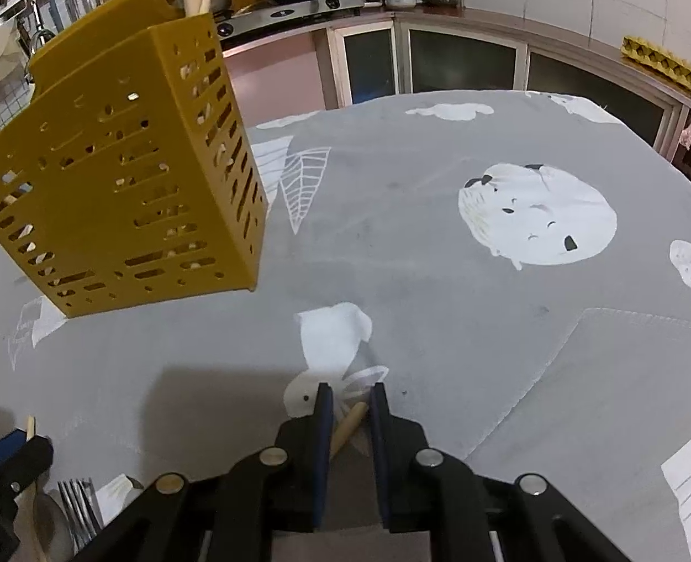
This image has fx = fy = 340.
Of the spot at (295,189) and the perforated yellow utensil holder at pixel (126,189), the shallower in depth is the perforated yellow utensil holder at pixel (126,189).
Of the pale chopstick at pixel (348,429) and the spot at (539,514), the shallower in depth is the spot at (539,514).
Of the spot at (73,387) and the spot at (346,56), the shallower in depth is the spot at (73,387).
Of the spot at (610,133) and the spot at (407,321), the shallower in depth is the spot at (407,321).
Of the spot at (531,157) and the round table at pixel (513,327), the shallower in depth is the round table at pixel (513,327).
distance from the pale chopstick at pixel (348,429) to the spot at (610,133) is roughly 14 in
